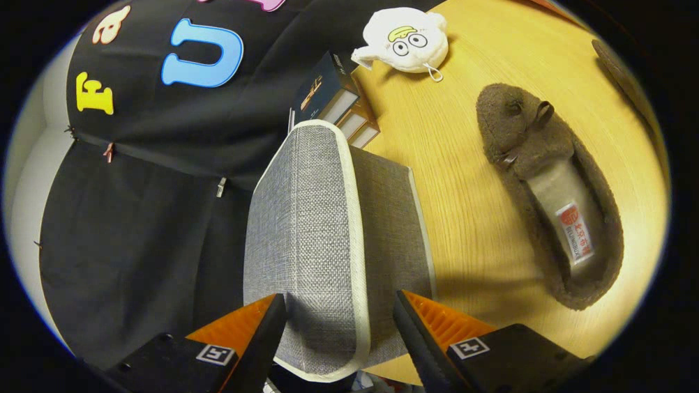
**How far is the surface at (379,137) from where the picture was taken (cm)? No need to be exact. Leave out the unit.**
41

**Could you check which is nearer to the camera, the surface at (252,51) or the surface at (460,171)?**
surface at (460,171)

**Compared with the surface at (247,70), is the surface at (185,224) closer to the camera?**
No

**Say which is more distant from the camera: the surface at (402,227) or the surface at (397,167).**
surface at (397,167)

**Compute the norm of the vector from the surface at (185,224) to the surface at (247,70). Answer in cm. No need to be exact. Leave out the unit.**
84

